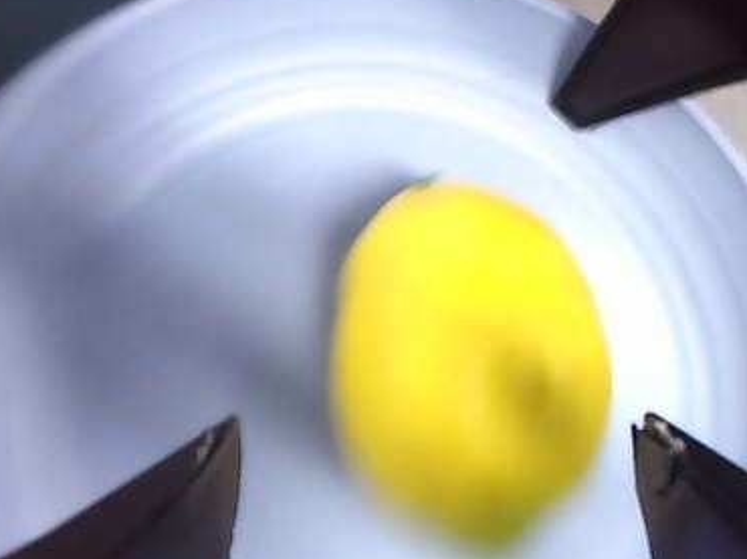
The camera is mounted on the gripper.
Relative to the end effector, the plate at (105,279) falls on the left.
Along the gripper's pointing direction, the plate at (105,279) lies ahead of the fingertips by 9.0 cm.
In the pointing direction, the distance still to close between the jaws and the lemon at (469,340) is 7.2 cm.
